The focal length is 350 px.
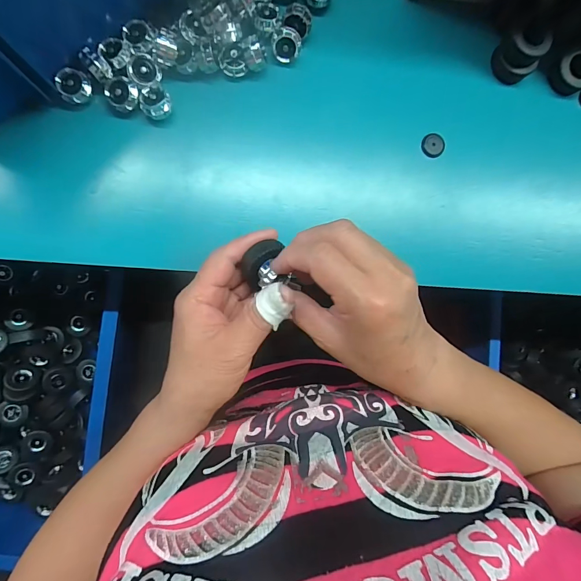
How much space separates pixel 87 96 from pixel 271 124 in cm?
14.9

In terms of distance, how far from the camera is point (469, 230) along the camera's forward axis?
33.2 cm

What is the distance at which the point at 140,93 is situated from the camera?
280 mm

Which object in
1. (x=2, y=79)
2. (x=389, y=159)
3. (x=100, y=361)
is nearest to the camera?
(x=2, y=79)

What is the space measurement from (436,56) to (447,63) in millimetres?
13

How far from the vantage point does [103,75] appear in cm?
27.2

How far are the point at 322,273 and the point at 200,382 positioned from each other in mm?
107

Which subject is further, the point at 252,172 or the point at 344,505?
the point at 252,172

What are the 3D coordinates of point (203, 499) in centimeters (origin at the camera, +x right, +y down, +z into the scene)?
(-4.9, 11.8, 19.8)

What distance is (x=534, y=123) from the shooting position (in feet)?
1.158

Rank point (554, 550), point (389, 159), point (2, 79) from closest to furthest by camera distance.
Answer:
point (554, 550)
point (2, 79)
point (389, 159)

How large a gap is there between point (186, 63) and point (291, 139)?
103 mm

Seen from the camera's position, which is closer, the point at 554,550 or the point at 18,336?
the point at 554,550

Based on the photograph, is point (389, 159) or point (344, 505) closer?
point (344, 505)

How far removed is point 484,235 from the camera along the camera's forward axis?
336mm

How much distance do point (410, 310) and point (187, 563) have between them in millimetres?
176

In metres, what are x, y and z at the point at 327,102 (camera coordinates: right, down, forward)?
(0.035, -0.174, 0.326)

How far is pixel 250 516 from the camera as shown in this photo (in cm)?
18.6

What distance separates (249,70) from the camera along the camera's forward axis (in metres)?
0.296

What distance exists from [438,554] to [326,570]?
0.052m

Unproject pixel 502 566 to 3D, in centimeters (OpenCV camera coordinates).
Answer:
(9.5, 12.3, 15.7)

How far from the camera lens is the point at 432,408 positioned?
0.249 metres

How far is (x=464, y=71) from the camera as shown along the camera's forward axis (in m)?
0.344
